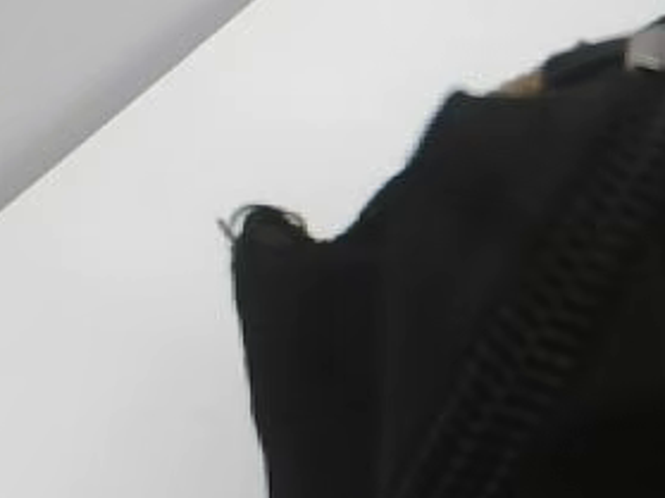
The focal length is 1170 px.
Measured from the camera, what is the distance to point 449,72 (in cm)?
46.9

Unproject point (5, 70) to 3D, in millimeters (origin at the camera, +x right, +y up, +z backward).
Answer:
(-120, 65, -440)

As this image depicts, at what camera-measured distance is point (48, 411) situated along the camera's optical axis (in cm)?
38.3

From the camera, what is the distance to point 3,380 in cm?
39.6

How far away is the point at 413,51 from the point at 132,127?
11.8 cm

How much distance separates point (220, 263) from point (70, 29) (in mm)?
114

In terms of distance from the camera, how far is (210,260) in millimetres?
419

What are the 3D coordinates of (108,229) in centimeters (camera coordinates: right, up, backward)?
(-8.3, 0.7, -43.9)

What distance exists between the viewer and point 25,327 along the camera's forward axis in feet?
1.346

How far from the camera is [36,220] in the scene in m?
0.448

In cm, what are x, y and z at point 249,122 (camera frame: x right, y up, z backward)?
(-3.3, 5.0, -46.9)

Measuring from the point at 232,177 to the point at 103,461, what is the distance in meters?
0.129

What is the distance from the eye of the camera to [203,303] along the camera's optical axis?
1.326 feet

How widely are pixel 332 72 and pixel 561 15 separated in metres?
0.096

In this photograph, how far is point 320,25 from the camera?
50.6 cm

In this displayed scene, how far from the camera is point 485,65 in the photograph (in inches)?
18.39
